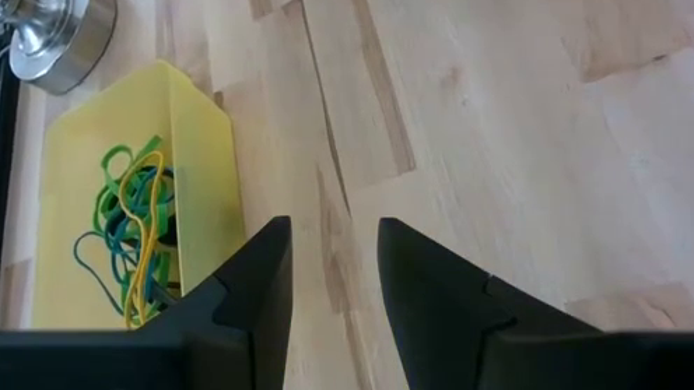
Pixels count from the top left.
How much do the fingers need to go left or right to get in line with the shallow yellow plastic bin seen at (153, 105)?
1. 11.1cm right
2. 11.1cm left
2.
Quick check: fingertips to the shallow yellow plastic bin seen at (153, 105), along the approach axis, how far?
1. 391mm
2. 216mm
2.
